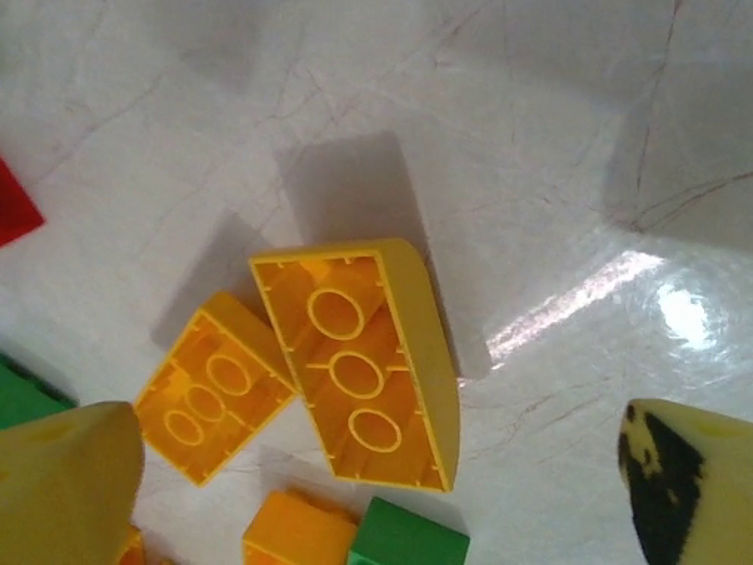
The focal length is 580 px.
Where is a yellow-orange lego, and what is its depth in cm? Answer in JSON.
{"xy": [352, 306], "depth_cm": 13.1}
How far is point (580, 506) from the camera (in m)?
0.151
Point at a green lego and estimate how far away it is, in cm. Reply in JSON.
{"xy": [395, 536], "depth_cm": 17.0}
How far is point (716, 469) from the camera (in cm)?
6.8
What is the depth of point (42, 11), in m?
0.147
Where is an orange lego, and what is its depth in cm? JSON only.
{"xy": [295, 528], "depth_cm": 18.0}
